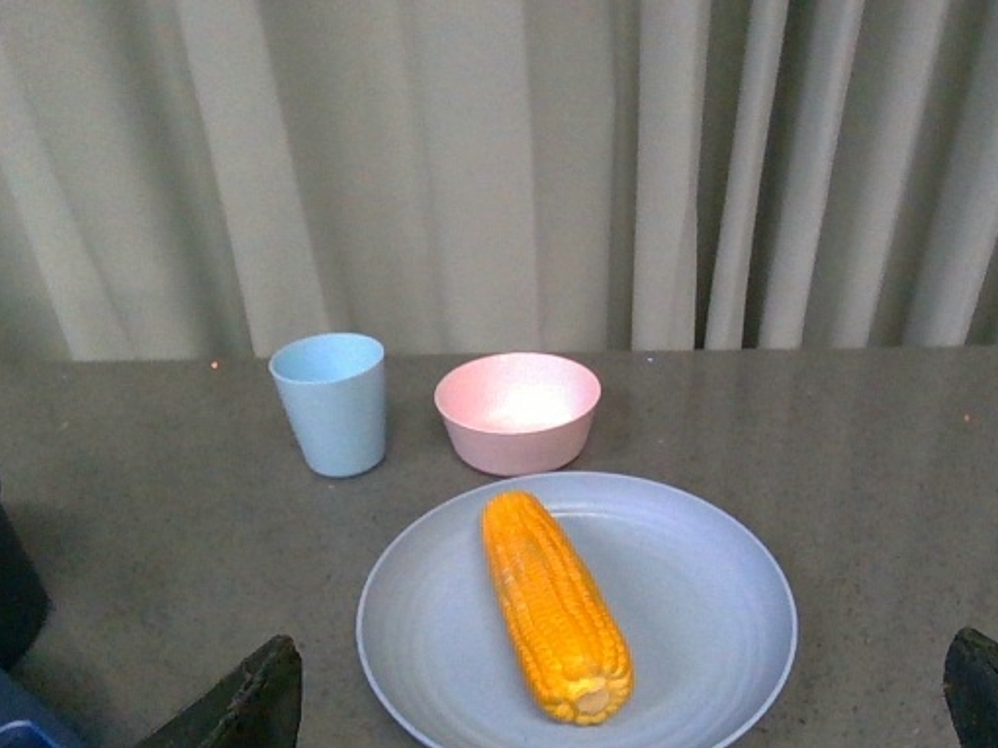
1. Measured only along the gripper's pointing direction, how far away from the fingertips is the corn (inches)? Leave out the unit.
7.5
